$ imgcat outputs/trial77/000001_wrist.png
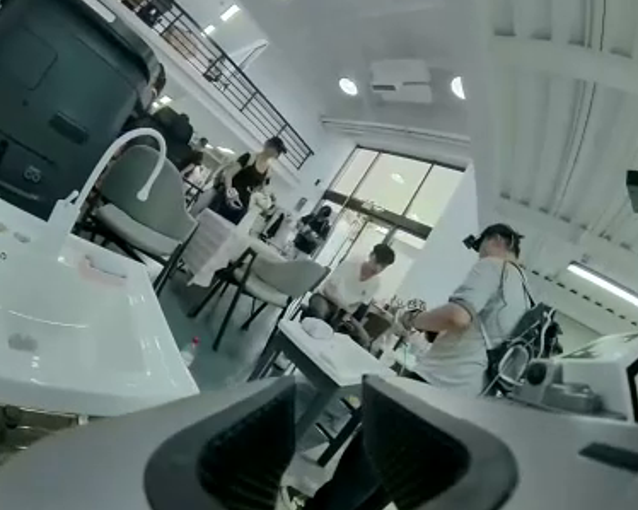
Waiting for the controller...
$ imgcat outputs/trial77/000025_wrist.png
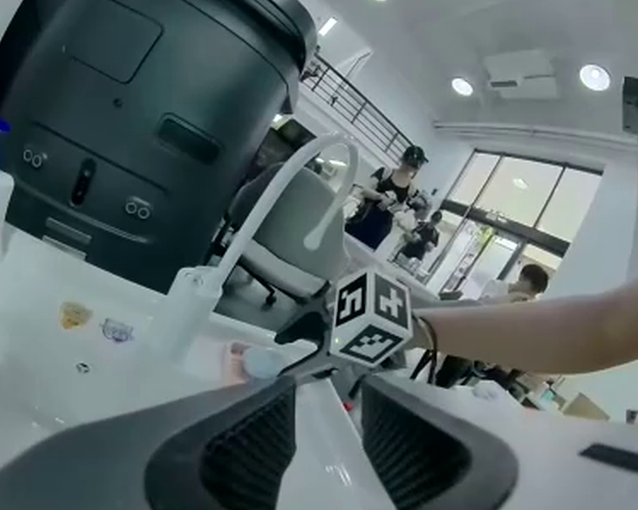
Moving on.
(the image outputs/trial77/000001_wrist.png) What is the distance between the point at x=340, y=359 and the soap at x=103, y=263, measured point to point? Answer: Around 0.95 m.
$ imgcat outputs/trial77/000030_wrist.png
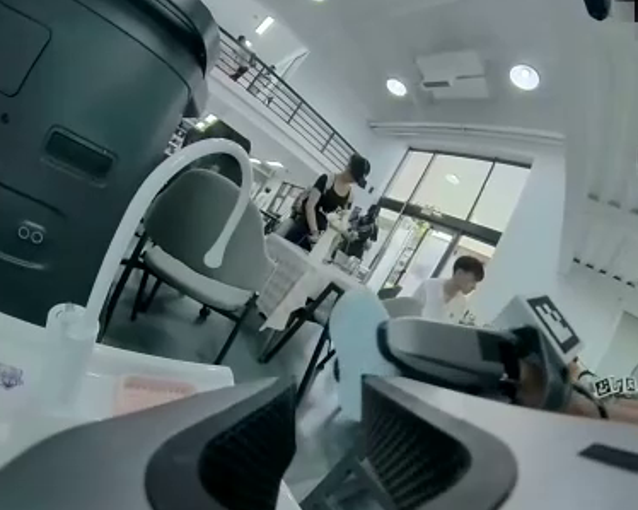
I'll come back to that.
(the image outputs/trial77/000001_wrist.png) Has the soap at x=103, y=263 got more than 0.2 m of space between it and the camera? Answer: Yes.
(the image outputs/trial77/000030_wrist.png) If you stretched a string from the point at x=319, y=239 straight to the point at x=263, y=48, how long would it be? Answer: Around 5.06 m.
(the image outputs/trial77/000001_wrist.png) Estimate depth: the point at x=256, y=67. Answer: Around 4.92 m.
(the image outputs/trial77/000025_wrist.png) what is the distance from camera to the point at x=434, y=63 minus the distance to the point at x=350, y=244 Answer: Around 2.82 m.
